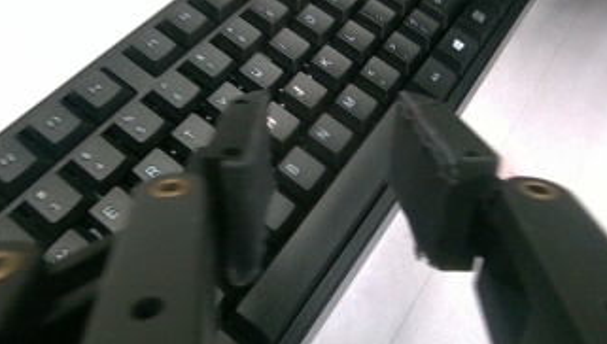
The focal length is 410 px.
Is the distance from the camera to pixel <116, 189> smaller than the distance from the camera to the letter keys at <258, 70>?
yes

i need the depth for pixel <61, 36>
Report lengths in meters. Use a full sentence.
The distance from the camera to pixel <61, 36> is 0.183 meters.

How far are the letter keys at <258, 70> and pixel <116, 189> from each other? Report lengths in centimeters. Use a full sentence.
Between the letter keys at <258, 70> and pixel <116, 189>, the distance is 6.9 centimeters.

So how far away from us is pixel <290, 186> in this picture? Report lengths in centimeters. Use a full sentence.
Measured from the camera, pixel <290, 186> is 14.7 centimeters away.

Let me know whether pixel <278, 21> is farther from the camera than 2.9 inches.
yes

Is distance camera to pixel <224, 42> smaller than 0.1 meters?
no

